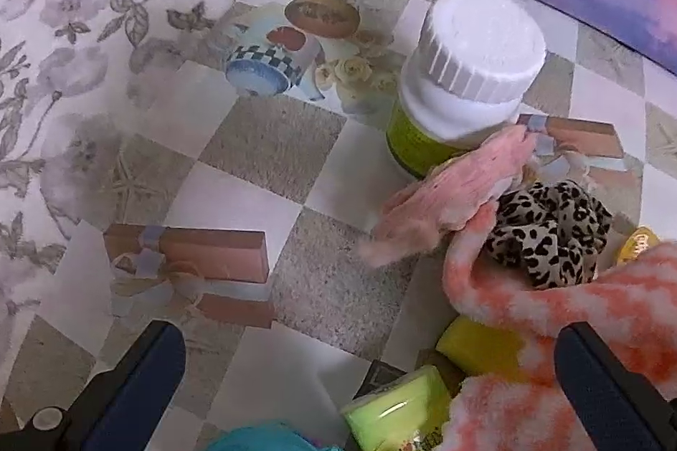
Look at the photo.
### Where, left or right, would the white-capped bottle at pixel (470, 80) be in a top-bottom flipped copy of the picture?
right

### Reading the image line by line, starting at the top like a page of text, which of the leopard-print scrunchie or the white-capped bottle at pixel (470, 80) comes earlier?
the white-capped bottle

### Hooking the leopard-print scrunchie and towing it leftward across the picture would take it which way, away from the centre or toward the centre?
toward the centre

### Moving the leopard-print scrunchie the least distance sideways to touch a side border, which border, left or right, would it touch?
right

